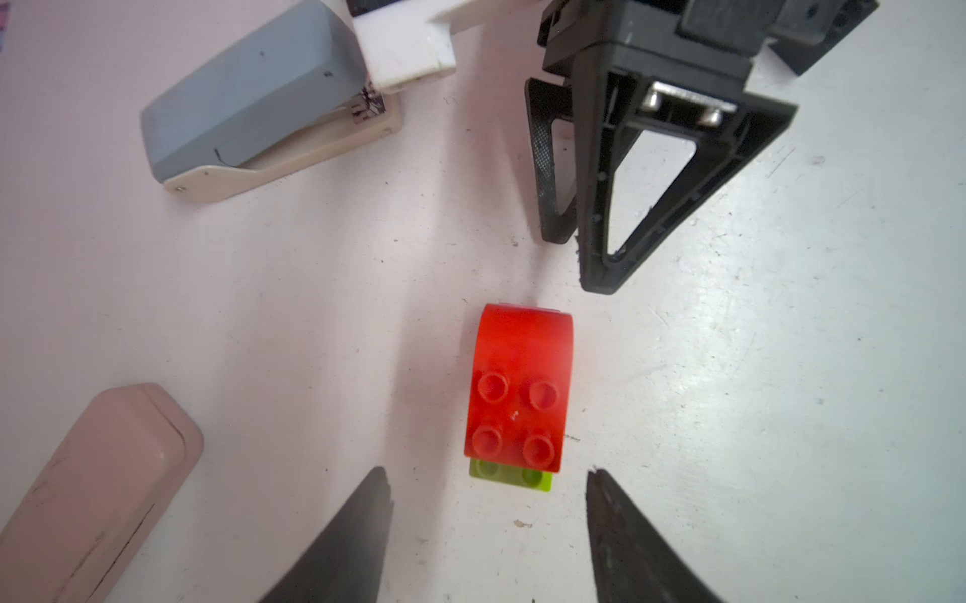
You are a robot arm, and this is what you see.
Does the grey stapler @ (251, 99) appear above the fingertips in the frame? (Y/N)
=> Y.
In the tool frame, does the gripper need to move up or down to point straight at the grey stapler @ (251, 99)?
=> Up.
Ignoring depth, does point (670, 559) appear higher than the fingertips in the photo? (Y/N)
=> N.
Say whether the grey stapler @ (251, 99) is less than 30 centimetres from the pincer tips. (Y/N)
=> Y.
